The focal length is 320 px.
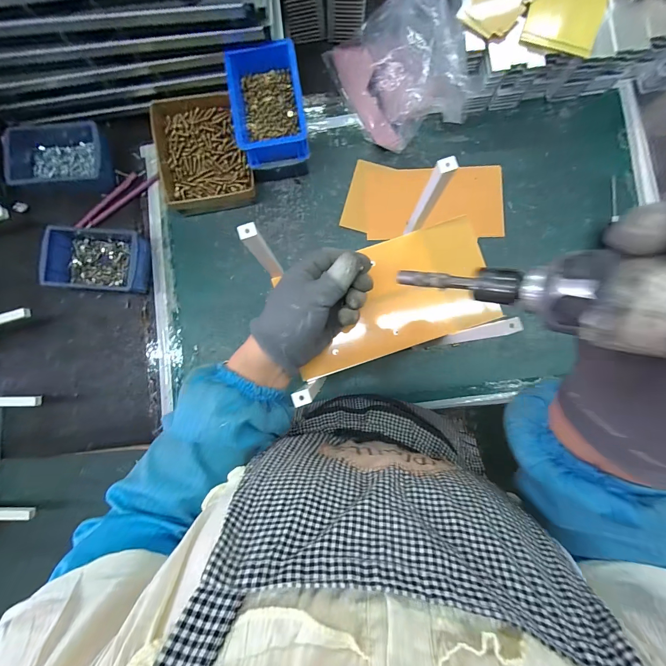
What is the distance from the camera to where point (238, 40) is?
0.451 meters

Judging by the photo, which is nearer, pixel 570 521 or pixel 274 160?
pixel 570 521

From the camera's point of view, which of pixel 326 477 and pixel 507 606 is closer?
pixel 507 606

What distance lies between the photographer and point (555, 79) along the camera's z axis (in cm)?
50.3

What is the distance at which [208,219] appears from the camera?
54.5 centimetres

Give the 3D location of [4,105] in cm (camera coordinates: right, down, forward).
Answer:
(-54.0, -37.4, 52.5)

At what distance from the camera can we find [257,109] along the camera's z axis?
49.3cm

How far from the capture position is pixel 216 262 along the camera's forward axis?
21.23 inches

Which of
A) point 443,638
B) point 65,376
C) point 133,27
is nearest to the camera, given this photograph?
point 443,638

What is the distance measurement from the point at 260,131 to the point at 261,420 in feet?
1.437

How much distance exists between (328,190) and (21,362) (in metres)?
0.603

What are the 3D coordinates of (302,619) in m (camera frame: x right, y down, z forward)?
(-0.014, 0.129, 0.144)

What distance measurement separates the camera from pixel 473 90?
50.5cm

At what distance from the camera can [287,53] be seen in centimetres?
45.6

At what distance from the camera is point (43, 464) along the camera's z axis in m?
0.585

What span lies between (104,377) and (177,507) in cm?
37.7

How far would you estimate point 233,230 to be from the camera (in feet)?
1.786

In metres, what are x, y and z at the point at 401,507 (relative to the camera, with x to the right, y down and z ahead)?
(0.044, 0.113, 0.207)

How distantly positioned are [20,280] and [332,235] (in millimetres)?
581

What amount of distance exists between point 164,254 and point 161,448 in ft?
1.223

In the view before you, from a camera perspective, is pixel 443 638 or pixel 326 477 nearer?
pixel 443 638

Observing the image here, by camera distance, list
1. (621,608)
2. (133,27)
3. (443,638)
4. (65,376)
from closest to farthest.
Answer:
1. (443,638)
2. (621,608)
3. (133,27)
4. (65,376)

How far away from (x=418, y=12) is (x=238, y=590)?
0.709m
